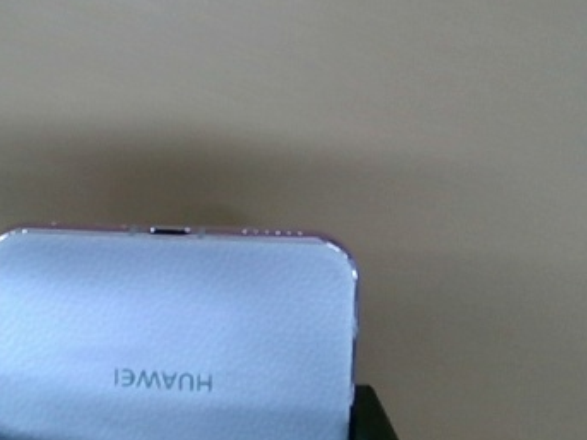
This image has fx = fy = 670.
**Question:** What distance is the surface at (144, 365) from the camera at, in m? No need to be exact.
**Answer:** 0.13

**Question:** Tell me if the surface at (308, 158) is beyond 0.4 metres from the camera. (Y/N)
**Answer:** N

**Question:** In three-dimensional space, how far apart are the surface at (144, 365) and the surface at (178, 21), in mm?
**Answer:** 114

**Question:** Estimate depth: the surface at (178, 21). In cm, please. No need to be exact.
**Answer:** 20

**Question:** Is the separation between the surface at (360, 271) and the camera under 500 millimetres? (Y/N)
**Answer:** Y

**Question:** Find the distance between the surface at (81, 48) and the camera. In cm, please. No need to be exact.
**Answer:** 19

